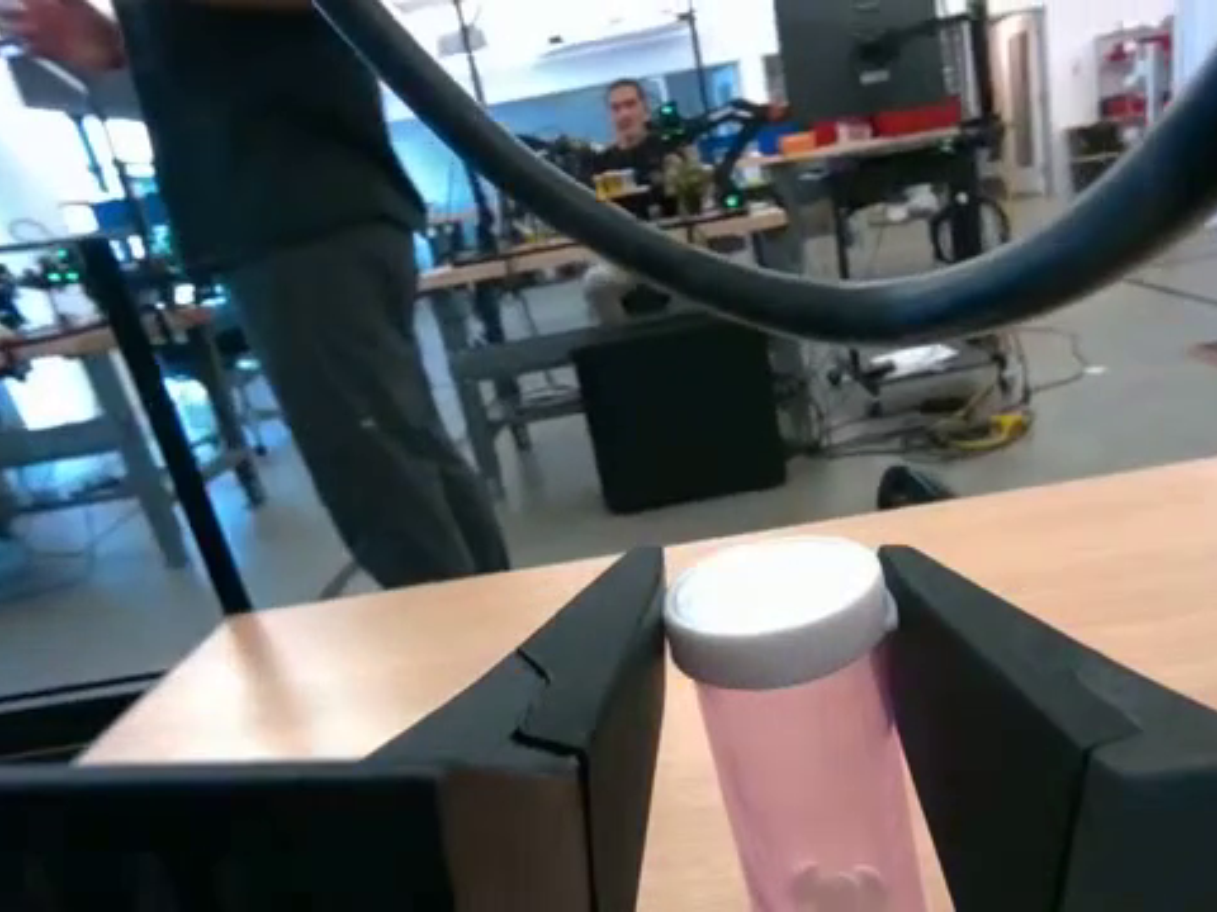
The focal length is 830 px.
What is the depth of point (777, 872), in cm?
10.2
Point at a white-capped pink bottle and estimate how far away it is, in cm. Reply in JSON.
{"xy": [782, 619], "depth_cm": 9.2}
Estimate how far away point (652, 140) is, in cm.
293.8
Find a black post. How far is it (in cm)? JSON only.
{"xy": [100, 269], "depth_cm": 24.2}
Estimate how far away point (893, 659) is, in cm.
9.6
